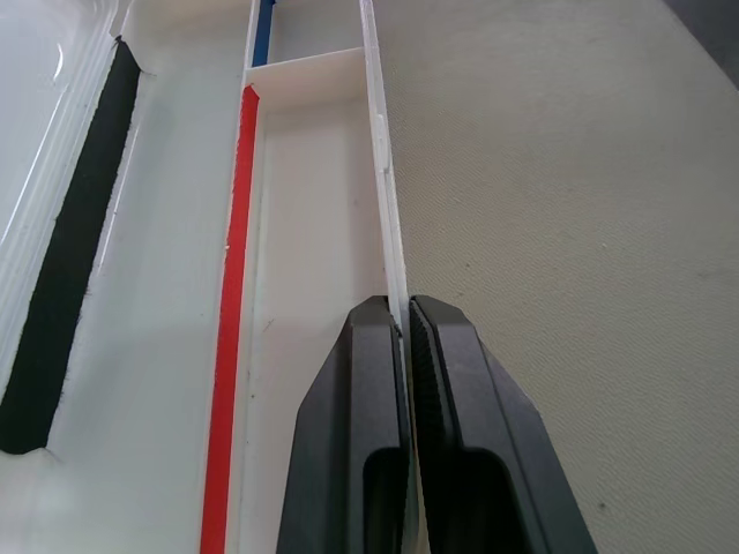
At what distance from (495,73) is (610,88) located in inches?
1.38

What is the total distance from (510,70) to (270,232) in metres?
0.095

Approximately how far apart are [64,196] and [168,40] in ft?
0.240

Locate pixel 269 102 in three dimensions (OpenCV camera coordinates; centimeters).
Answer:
(-3.2, -5.7, 14.6)

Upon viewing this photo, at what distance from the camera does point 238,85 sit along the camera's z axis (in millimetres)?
154

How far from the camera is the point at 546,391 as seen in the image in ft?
0.316

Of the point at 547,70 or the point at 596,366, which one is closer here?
the point at 596,366

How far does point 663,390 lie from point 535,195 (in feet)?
0.183

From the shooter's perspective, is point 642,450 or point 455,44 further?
point 455,44

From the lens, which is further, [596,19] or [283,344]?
[596,19]

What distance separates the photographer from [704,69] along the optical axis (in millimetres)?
136

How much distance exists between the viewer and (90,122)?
0.137 m

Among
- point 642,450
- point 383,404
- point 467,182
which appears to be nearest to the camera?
point 383,404

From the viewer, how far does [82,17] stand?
14.5 centimetres

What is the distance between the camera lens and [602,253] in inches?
4.34

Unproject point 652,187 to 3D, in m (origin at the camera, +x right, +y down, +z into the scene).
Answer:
(0.074, -0.024, 0.117)

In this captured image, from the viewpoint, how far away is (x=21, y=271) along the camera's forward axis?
0.340 ft

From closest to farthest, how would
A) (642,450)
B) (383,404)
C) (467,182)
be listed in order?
(383,404) < (642,450) < (467,182)

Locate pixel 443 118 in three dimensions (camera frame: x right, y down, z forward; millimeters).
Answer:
(23, -49, 138)

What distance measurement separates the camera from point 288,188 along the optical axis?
0.133m

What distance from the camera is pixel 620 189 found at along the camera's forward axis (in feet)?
0.388

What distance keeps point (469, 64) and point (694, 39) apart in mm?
71

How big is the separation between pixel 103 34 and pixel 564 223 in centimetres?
15.6
